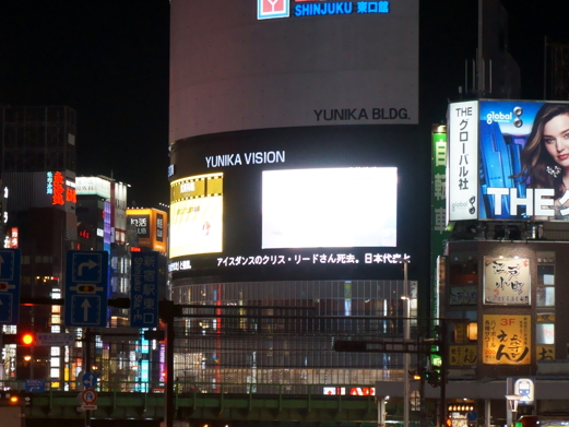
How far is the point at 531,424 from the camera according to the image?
72.7 metres

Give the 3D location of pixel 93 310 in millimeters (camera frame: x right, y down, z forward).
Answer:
(-5629, 2870, 45405)

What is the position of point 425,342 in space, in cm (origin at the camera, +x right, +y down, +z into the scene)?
(594, 545, 6613)

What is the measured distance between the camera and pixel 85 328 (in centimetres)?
5205

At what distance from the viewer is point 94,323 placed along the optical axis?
44.8 m

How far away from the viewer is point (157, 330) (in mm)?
51820

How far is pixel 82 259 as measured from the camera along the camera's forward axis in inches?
1790

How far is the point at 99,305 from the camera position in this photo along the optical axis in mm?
45478

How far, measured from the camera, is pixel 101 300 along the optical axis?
45.7 meters

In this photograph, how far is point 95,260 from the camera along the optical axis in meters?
45.8

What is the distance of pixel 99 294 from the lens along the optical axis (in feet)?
150
